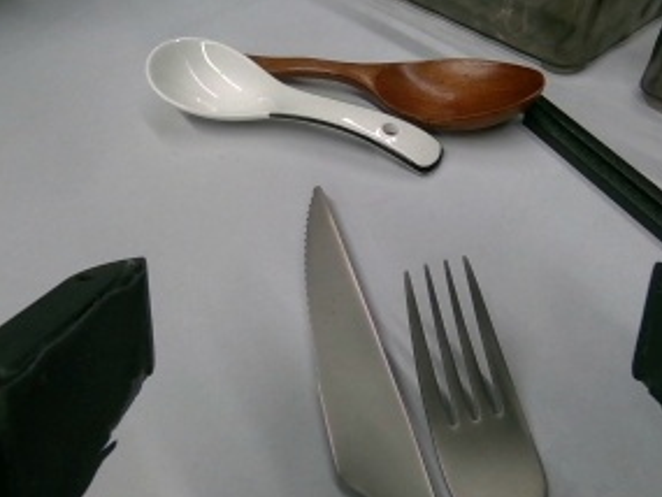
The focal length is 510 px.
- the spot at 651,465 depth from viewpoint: 0.12 m
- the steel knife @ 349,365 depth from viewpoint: 0.14 m
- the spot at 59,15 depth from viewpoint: 0.32 m
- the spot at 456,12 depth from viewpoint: 0.23 m
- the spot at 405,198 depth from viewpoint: 0.18 m
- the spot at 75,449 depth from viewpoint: 0.07 m
